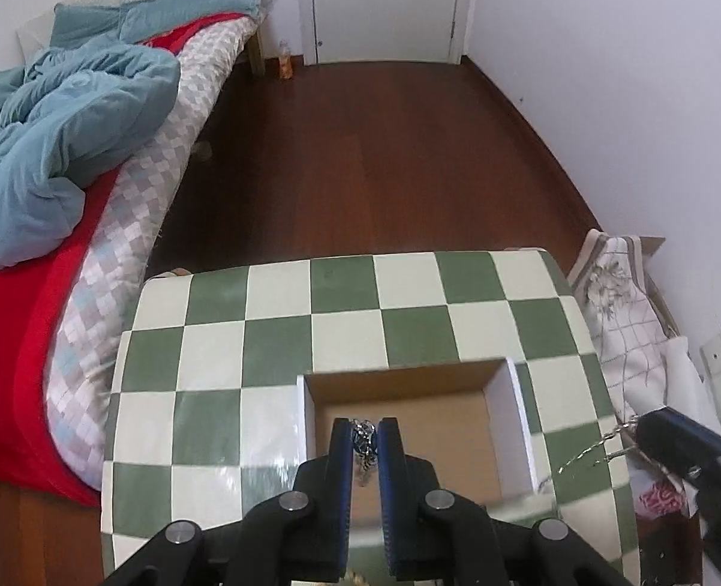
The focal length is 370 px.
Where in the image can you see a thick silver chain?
[363,447]

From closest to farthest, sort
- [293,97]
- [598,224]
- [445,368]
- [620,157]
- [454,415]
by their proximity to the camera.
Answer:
[445,368] → [454,415] → [620,157] → [598,224] → [293,97]

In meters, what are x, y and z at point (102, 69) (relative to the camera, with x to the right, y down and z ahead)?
(-0.561, -0.513, 0.550)

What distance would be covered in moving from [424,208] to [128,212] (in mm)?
877

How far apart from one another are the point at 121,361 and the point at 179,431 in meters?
0.123

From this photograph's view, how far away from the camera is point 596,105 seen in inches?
35.94

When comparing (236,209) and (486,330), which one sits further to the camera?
(236,209)

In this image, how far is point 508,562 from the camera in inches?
2.18

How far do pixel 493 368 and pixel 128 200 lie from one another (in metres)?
0.594

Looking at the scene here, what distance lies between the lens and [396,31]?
1743 millimetres

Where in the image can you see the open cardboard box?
[408, 422]

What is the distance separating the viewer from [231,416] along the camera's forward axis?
1.099 feet

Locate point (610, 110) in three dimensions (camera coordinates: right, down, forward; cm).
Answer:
(77.0, -59.4, 84.8)

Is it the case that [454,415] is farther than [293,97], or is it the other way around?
[293,97]

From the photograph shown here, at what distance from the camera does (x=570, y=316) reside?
0.402m

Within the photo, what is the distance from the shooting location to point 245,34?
3.811 ft

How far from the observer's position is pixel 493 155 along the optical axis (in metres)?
1.344

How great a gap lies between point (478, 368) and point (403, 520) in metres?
0.259

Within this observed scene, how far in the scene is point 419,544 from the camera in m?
0.062

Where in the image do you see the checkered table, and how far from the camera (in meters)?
(216, 356), 0.371 meters
